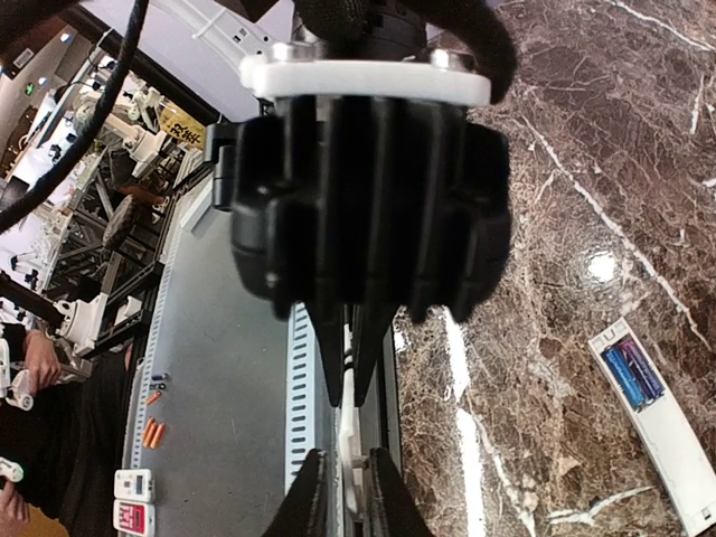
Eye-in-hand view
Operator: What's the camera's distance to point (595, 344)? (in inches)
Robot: 8.3 inches.
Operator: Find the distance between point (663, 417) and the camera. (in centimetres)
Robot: 15.8 centimetres.
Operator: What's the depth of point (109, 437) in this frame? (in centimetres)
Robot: 71.6 centimetres.
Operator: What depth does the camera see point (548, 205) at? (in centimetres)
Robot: 29.2 centimetres.
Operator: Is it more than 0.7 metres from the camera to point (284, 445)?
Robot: No.
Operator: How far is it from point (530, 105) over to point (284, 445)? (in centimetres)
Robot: 42.9 centimetres.
